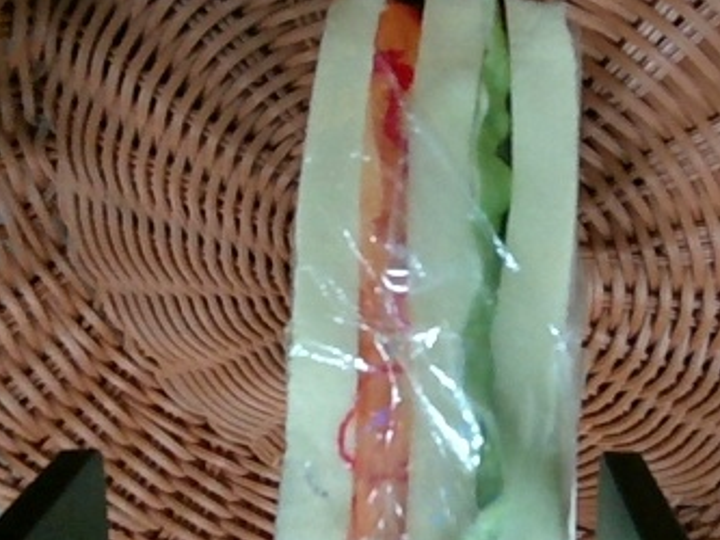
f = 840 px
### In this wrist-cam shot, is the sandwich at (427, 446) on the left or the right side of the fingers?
Right, as far as I can tell.

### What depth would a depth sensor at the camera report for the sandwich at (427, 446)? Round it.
It's about 14 centimeters away.

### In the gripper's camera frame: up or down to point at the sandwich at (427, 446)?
Up, in its own frame.

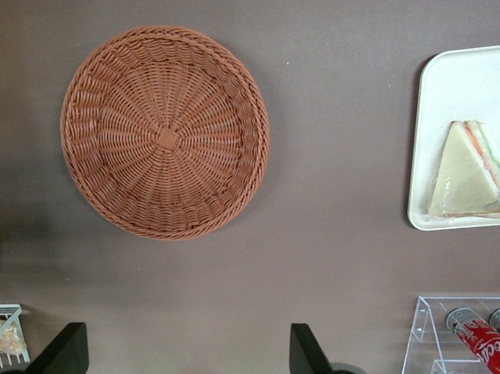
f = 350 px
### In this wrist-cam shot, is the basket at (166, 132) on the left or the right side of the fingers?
Left, as far as I can tell.

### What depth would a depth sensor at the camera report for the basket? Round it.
It's about 52 centimeters away.

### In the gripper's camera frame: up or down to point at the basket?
Up, in its own frame.

